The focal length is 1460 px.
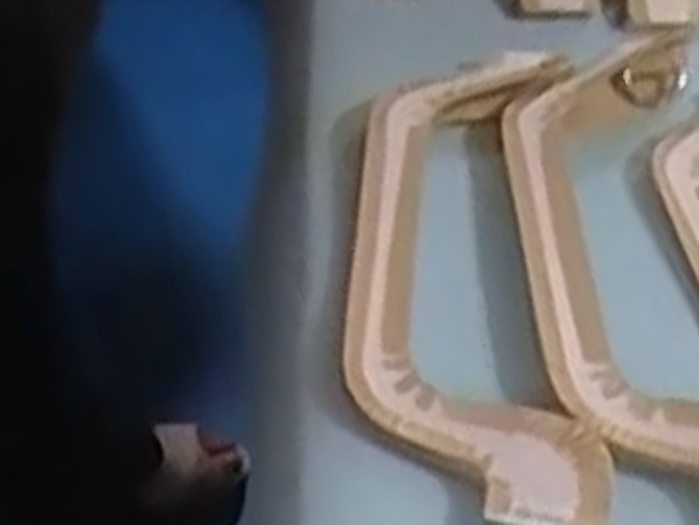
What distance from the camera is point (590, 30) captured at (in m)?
0.686

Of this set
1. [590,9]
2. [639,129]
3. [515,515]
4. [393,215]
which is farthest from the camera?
[590,9]

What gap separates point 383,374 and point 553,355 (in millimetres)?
57

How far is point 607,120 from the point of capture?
611 millimetres

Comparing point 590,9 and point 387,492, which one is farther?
point 590,9

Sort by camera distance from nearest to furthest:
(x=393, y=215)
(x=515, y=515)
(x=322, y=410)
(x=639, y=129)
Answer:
(x=515, y=515), (x=322, y=410), (x=393, y=215), (x=639, y=129)

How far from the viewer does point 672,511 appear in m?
0.455

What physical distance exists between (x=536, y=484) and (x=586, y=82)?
0.228 m

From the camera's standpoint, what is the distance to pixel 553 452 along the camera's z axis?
17.80 inches

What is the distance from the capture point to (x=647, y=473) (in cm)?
45.5

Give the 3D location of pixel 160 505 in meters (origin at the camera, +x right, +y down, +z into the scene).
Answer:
(-0.172, 0.220, 1.323)

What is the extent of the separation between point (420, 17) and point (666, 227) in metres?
0.184

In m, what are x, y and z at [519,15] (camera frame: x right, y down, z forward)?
(0.079, -0.115, 0.681)

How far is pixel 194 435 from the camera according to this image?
1356 mm

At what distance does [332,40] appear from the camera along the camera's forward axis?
667mm

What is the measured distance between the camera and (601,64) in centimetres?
62.4

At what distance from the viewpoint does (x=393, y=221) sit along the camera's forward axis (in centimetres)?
54.6

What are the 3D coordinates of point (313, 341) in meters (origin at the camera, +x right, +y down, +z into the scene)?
(-0.013, 0.027, 0.511)

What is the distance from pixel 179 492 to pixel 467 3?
2.467 ft

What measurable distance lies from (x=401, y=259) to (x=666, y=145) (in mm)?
136

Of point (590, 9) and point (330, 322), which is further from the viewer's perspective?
point (590, 9)

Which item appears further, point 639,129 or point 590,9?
point 590,9

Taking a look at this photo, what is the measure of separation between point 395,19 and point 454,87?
0.086 metres
